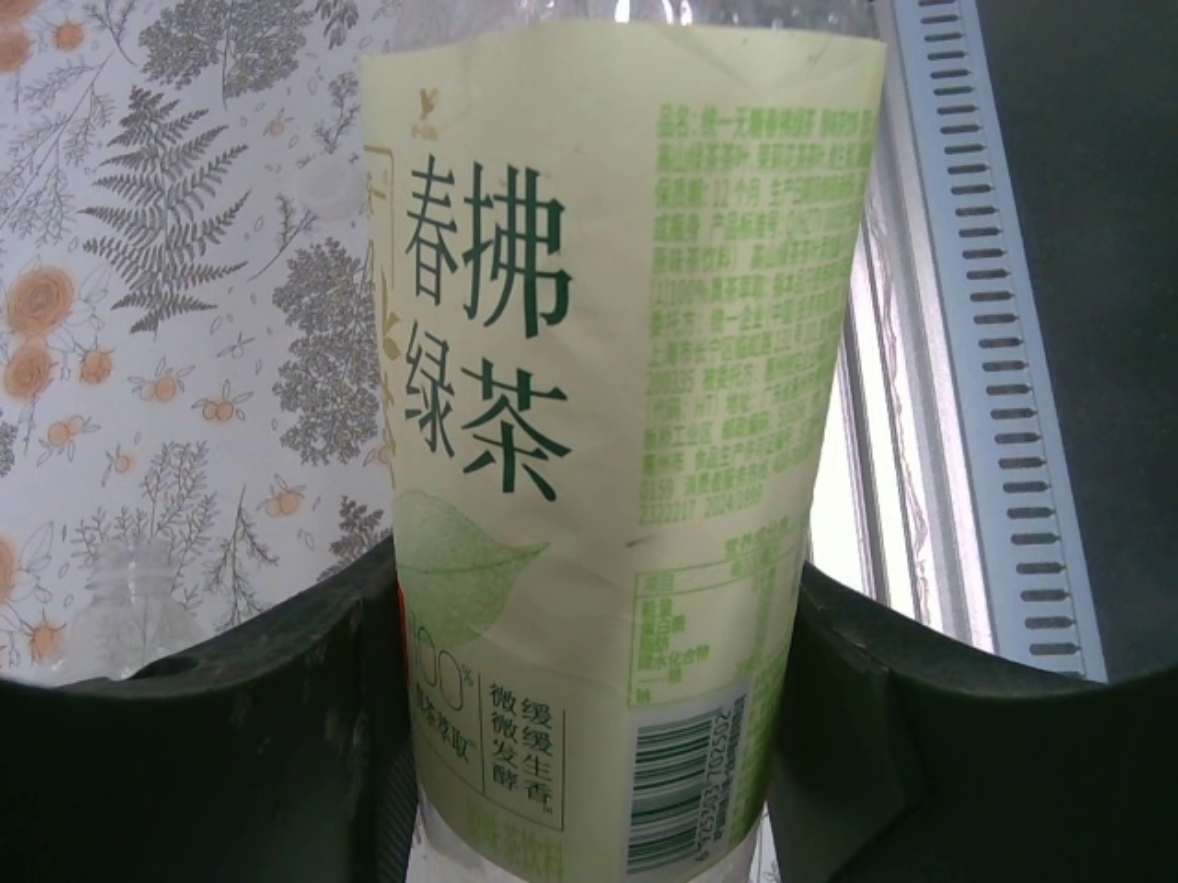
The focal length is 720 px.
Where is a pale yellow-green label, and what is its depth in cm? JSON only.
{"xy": [626, 368], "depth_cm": 6.3}
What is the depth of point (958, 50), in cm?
35.9
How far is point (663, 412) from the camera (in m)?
0.07
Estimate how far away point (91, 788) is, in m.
0.05
